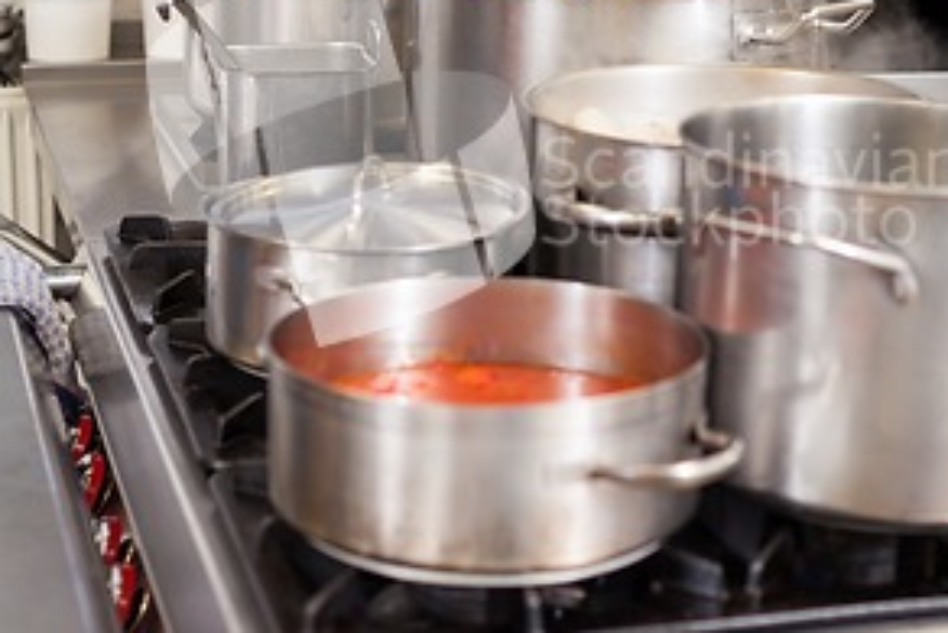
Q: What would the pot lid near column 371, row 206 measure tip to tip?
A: 0.26 m.
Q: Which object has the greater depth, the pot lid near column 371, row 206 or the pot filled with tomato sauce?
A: The pot lid.
